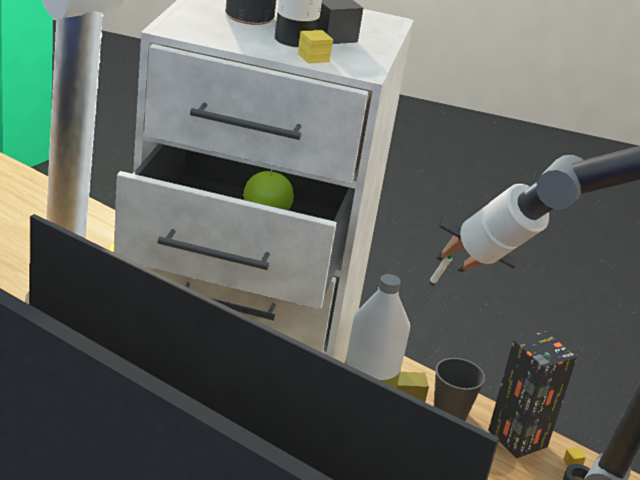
In terms of depth, which comes first from the camera: the cube at (315, 46) or the spot at (570, 9)?
The cube at (315, 46)
Roughly how much farther back than the spot at (200, 62) is the block at (574, 456) (feet)? No need to be exact. Don't use digits.
One foot
How far from the camera would you say the spot at (295, 41) is (feet)? No need to be exact. Don't use digits.
Five feet
What distance is there between the box at (531, 393) and the cube at (315, 46) (feet)? No need to be exact. Don't use digits.
Two feet
distance camera the cup at (457, 386)
[feet] No need to be exact. Don't use digits.
Six feet
Could you tell me how far apart the block at (574, 456) and the spot at (114, 346) really are (feet)? No need to be exact. Don't use digits.
Three feet
which one closer to camera, the spot at (114, 346) or the box at (531, 393)?
The spot at (114, 346)
The spot at (524, 97) is how far from the spot at (200, 62) (feet)? No need to be exact. Don't use digits.
Eleven feet
